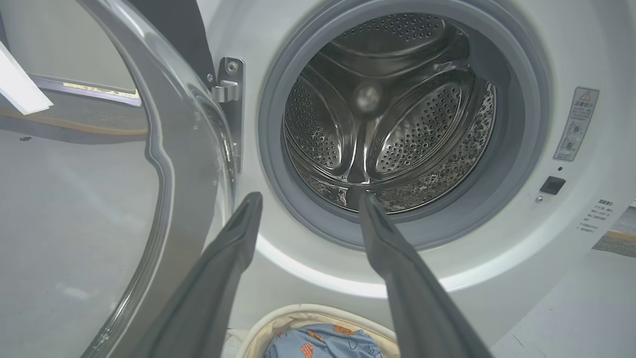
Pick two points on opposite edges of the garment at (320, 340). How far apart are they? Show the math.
Real size ≈ 15.2 cm
Edge pixels: (271, 340), (373, 340)
Size in the image = 373 - 271 = 102 px
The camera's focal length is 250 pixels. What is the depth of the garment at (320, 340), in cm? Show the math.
Depth = focal length * real size / size in the image = 250 * 15.2 / 102 = 37.3 cm
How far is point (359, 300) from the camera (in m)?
0.401
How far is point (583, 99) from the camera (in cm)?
24.3
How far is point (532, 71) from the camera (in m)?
0.236
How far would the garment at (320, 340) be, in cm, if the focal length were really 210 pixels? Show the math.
Depth = focal length * real size / size in the image = 210 * 15.2 / 102 = 31.3 cm
